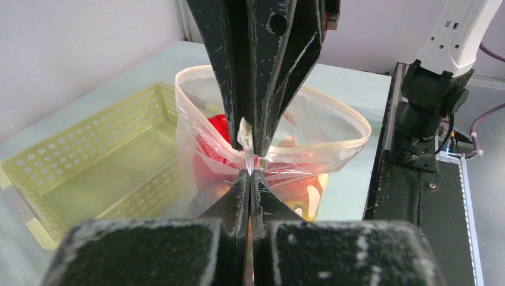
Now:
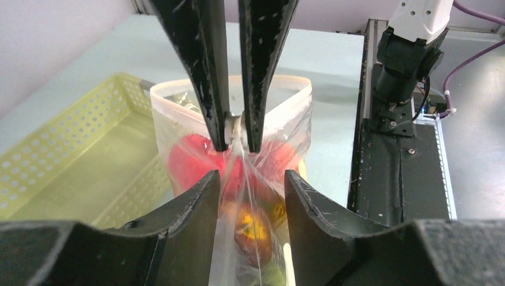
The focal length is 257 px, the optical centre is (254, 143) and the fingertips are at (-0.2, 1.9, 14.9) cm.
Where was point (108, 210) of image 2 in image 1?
[120, 201]
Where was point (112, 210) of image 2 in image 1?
[124, 202]
